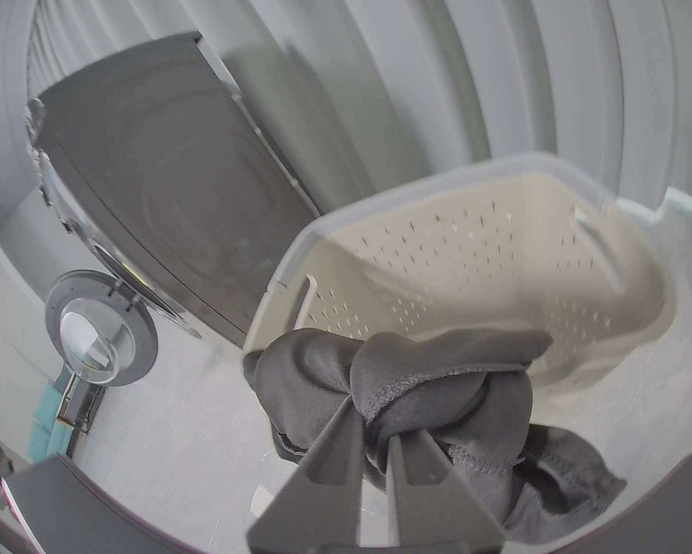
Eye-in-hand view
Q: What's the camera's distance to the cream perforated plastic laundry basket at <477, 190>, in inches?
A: The camera is 10.4in from the cream perforated plastic laundry basket at <477, 190>.
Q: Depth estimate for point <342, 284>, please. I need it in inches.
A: That's 15.9in.
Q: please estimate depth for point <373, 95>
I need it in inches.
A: Roughly 19.3in.
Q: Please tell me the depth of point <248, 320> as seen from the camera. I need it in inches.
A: Approximately 17.7in.
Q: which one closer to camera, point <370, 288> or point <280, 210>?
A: Pretty sure it's point <370, 288>.
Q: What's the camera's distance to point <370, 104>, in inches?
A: Somewhere near 19.7in.
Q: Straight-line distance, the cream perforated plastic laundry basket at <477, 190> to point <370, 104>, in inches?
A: Looks like 16.4in.
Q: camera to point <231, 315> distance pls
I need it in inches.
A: Somewhere near 16.6in.
